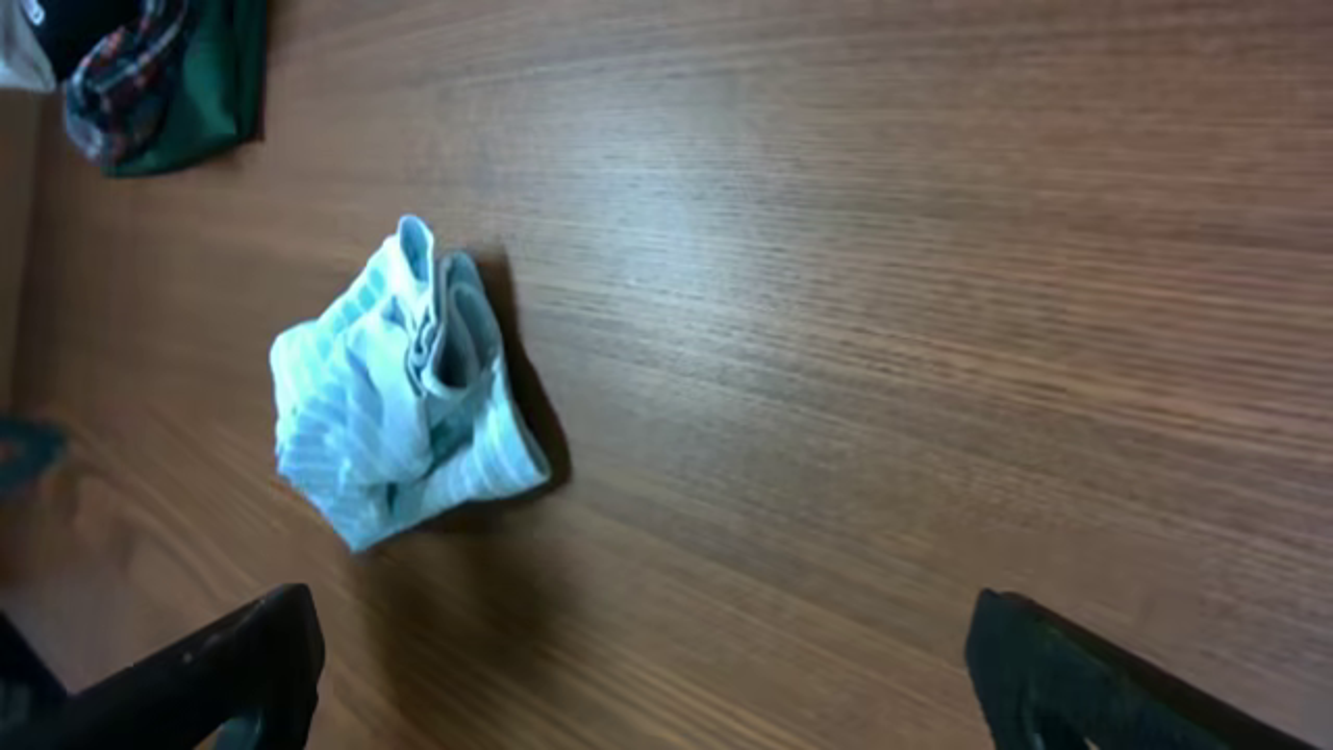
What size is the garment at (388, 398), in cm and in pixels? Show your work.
Real span ≈ 11.7 cm
Opposite edges: (349, 288), (430, 516)
Span in pixels = sqrt((430 - 349)^2 + (516 - 288)^2) = 242 px
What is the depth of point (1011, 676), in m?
0.085
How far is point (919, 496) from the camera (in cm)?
21.2
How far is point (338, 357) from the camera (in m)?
0.312
